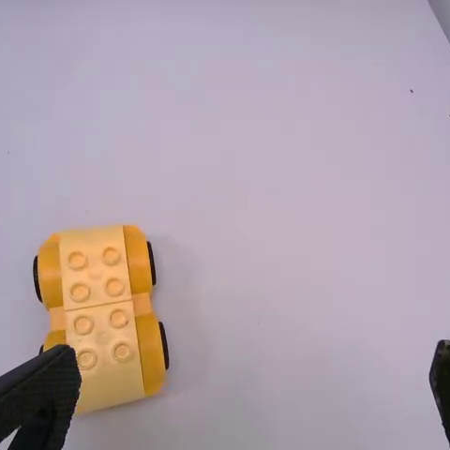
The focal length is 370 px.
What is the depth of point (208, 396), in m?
0.21
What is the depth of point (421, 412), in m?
0.25
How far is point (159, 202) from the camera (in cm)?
24.7
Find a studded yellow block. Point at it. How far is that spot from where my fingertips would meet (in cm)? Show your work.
Where the fingertips would meet: at (254, 364), depth ≈ 9.5 cm
Studded yellow block: at (95, 276), depth ≈ 18.3 cm
Ahead = object depth - fingertip depth = 18.3 - 9.5 = 8.8 cm
Right of the fingertips ≈ -7.9 cm
Down from the fingertips ≈ -1.2 cm
Distance = √(ahead² + right² + down²) = √(8.8² + (-7.9)² + (-1.2)²) = 11.9 cm
